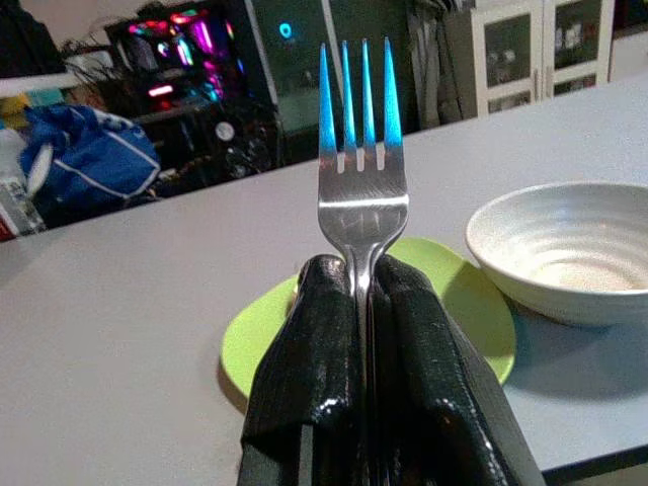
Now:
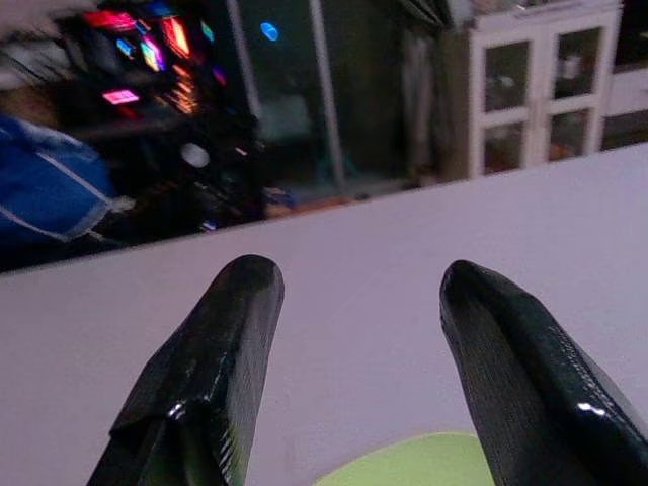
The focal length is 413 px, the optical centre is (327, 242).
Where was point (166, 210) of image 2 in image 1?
[203, 176]
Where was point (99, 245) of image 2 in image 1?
[153, 198]
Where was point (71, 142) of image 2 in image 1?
[126, 123]
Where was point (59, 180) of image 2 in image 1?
[118, 152]
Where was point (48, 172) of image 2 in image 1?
[110, 146]
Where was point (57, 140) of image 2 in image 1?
[115, 121]
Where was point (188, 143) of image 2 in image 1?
[220, 122]
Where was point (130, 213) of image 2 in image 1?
[174, 179]
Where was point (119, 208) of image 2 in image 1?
[165, 175]
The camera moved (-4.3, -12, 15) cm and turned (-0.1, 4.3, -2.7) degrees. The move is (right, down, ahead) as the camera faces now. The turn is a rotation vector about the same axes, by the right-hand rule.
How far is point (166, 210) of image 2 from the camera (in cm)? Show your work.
Match in image 1: (203, 176)
Lens distortion: small
With the camera's turn undone = (203, 176) rotated by (0.1, -4.3, 2.7) degrees = (172, 167)
Shift in y = 167 - 210 = -43 px
Pixels from centre = 167 - 242 = -75 px
Depth = (focal length * move down - pixels from centre * move ahead) / shift = (413 * (-12) - (-75) * 15) / (-43) = (-4956 - (-1125)) / (-43) = -3831 / (-43) = 89.1 cm
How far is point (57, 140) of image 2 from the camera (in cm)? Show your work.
Match in image 1: (115, 121)
Lens distortion: small
With the camera's turn undone = (115, 121) rotated by (0.1, -4.3, 2.7) degrees = (80, 104)
Shift in y = 104 - 140 = -36 px
Pixels from centre = 104 - 242 = -138 px
Depth = (focal length * move down - pixels from centre * move ahead) / shift = (413 * (-12) - (-138) * 15) / (-36) = (-4956 - (-2070)) / (-36) = -2886 / (-36) = 80.2 cm
